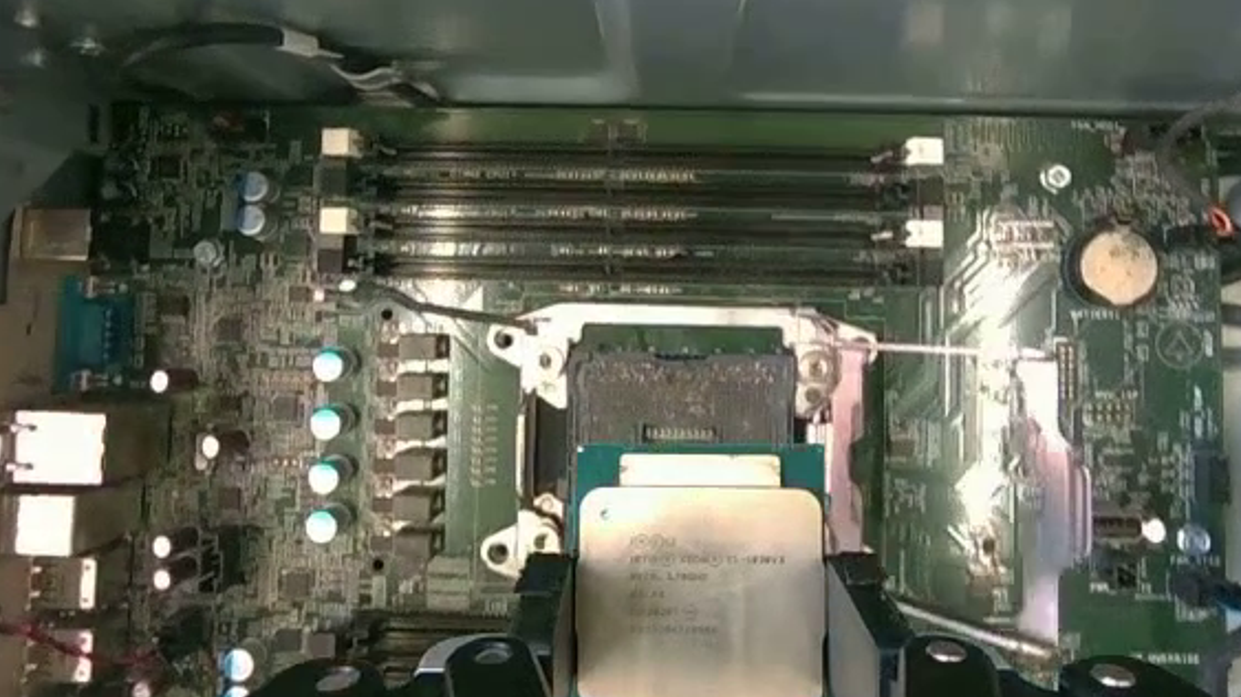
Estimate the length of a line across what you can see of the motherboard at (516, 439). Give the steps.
Physical size ≈ 30.3 cm
Endpoints: (13, 435), (1223, 447)
Size in pixels = √((1223 − 13)² + (447 − 435)²) = 1210 px
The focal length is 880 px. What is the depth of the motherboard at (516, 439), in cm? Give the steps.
Distance from the camera = focal length × physical size / size in pixels = 880 × 30.3 / 1210 = 22.0 cm
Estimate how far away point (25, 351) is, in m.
0.213
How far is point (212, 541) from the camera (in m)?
0.229
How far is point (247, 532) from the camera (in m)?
0.232
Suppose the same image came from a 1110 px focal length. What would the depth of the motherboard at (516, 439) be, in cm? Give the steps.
Distance from the camera = focal length × physical size / size in pixels = 1110 × 30.3 / 1210 = 27.8 cm
